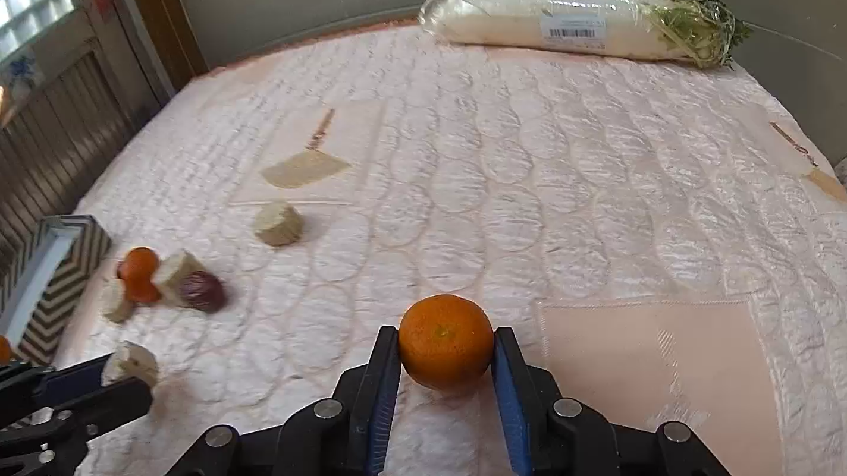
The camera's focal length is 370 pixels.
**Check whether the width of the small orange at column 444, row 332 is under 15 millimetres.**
nope

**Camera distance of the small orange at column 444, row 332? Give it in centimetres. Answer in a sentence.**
The camera is separated from the small orange at column 444, row 332 by 10.9 centimetres.

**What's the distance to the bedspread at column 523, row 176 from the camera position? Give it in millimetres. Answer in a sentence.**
Seen from the camera, the bedspread at column 523, row 176 lies at a depth of 197 millimetres.

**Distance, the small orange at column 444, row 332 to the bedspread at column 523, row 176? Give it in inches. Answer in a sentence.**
Taking depth into account, the small orange at column 444, row 332 and the bedspread at column 523, row 176 are 4.7 inches apart.

